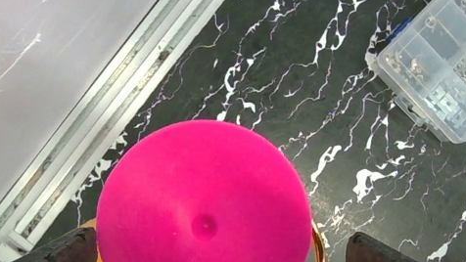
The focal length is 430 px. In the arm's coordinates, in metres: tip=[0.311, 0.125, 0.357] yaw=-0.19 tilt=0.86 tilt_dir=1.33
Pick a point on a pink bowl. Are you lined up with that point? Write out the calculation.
Pink bowl: pixel (204, 214)
Spot straight below the gripper: (219, 239)
Offset right in the picture ≈ -0.006 m
Offset up in the picture ≈ 0.009 m
Picture right, in the arm's axes = (cos(yaw), sin(yaw)) = (cos(-0.19), sin(-0.19)) = (0.982, -0.189)
Picture up, in the arm's axes = (-sin(yaw), cos(yaw)) = (0.189, 0.982)
Move = offset right × picture right + offset up × picture up = -0.006 × (0.982, -0.189) + 0.009 × (0.189, 0.982) = (-0.004, 0.010) m
New position = tip + move = (0.311, 0.125) + (-0.004, 0.010) = (0.307, 0.135) m
Length of the move = √((-0.004)² + 0.010²) = 0.011 m
Lined up (within 0.02 m)? 0.011 < 0.02, so yes
